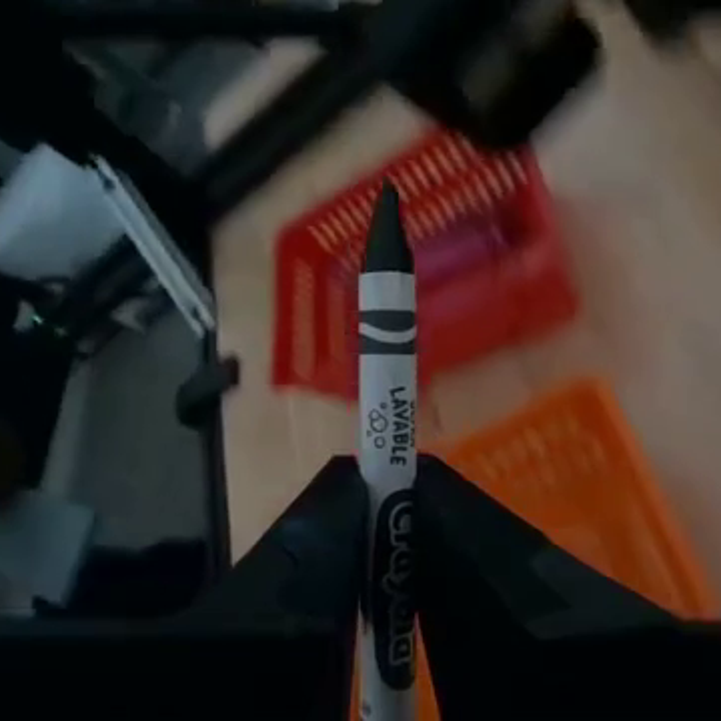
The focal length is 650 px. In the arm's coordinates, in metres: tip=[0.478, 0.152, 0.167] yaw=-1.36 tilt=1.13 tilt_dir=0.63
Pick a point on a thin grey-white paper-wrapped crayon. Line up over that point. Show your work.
Thin grey-white paper-wrapped crayon: pixel (383, 381)
Spot straight below the gripper: (691, 644)
Error right in the picture ~ 0.015 m, ignoring height (the point only appears left of the landing spot because of the viewpoint)
Error up in the picture ~ 0.002 m
Picture right, in the arm's axes = (cos(yaw), sin(yaw)) = (cos(-1.36), sin(-1.36)) = (0.209, -0.978)
Picture up, in the arm's axes = (-sin(yaw), cos(yaw)) = (0.978, 0.209)
Move = error right * picture right + error up * picture up = 0.015 * (0.209, -0.978) + 0.002 * (0.978, 0.209) = (0.005, -0.014) m
Goal = tip + move = (0.478, 0.152) + (0.005, -0.014) = (0.483, 0.138) m
Length of the move = sqrt(0.005**2 + (-0.014)**2) = 0.015 m
Lined up already (within 0.02 m)? 0.015 < 0.02, so yes
